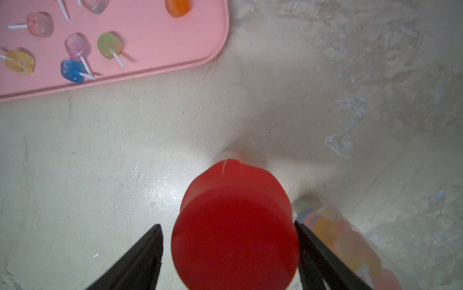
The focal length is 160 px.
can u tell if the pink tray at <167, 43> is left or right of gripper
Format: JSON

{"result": "left"}

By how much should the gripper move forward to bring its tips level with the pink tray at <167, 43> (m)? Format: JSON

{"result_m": 0.130}

